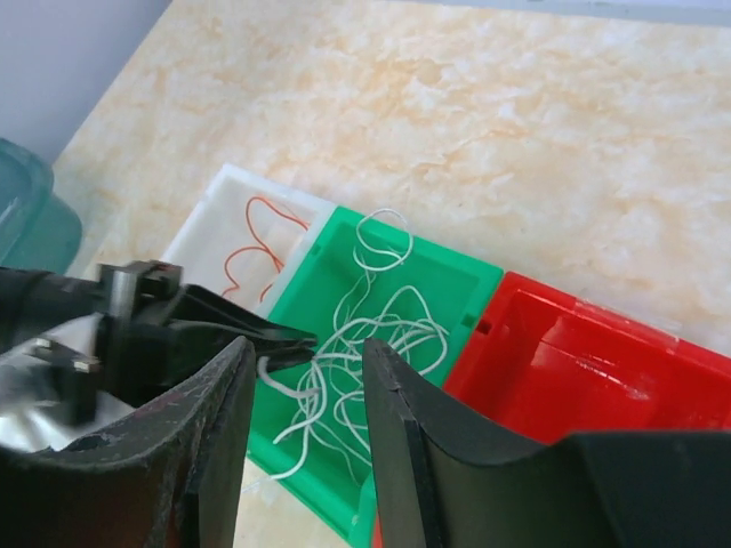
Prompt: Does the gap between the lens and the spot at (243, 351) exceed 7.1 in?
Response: No.

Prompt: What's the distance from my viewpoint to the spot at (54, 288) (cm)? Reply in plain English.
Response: The distance between the lens and the spot at (54, 288) is 19.7 cm.

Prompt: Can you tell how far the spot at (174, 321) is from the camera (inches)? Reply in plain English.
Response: The distance from the camera to the spot at (174, 321) is 7.5 in.

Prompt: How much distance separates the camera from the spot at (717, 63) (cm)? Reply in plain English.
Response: The spot at (717, 63) appears at a camera distance of 36.7 cm.

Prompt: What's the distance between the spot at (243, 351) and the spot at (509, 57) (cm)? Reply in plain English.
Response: Straight-line distance, the spot at (243, 351) to the spot at (509, 57): 40.2 cm.

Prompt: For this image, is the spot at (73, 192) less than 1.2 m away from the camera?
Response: Yes.

